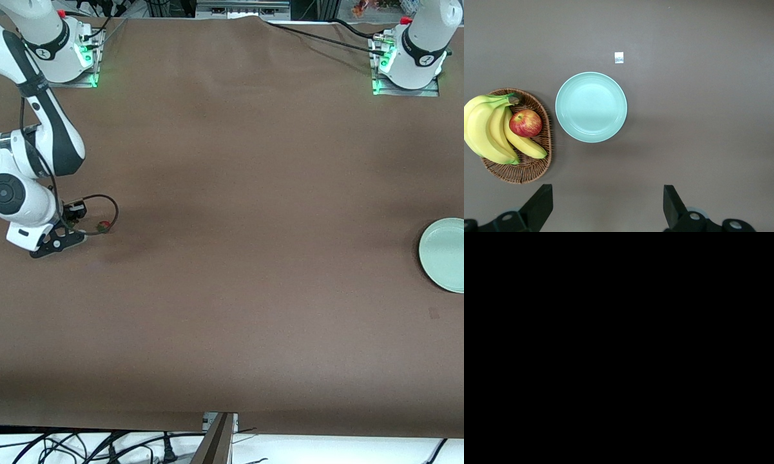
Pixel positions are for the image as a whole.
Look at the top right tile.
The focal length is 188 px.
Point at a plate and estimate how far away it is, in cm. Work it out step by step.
Position in the image: (591, 106)
Edges: (555, 107), (627, 107)
Size in the image = 627 - 555 = 72 px
True size ≈ 19.9 cm
Distance from the camera = focal length × true size / size in the image = 188 × 19.9 / 72 = 52.0 cm
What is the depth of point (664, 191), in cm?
14.7
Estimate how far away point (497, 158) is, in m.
0.462
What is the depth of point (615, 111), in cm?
53.6
